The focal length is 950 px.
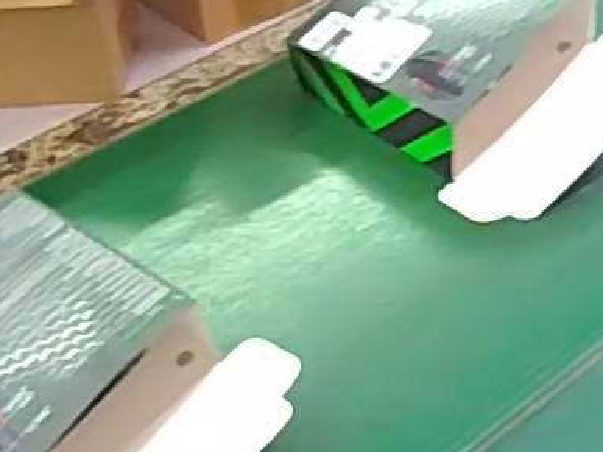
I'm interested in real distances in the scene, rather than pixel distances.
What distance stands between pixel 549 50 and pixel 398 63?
5.04 inches

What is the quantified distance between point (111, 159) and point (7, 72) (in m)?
0.11

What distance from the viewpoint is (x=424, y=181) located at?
73.1 centimetres

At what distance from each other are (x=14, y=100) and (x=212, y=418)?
1.286 feet

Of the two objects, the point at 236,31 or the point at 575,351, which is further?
the point at 236,31

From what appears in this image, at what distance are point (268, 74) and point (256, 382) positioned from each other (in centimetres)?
39.3

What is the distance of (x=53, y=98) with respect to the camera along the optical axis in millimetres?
794

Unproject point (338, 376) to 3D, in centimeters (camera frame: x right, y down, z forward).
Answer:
(2.3, 9.4, 59.2)

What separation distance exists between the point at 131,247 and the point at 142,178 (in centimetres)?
13.6

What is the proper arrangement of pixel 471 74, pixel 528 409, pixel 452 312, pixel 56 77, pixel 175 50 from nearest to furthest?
1. pixel 528 409
2. pixel 452 312
3. pixel 471 74
4. pixel 56 77
5. pixel 175 50

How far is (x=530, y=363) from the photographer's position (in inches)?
23.73

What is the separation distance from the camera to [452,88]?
2.323ft

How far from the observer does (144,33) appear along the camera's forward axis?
2.947 feet

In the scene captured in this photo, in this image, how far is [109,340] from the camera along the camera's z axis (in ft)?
1.66

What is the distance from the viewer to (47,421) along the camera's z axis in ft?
1.55

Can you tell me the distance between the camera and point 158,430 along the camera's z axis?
52.6 centimetres

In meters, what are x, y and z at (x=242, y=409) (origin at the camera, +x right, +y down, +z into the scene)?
(-0.032, 0.100, 0.513)

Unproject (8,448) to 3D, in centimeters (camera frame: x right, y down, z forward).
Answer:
(-15.1, 11.4, 47.4)

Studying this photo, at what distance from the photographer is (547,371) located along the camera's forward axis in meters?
0.60

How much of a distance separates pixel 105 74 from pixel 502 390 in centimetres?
43.6

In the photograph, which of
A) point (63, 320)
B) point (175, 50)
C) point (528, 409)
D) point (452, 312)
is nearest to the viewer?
point (63, 320)

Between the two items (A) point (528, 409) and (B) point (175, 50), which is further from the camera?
(B) point (175, 50)

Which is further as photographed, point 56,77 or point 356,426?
point 56,77
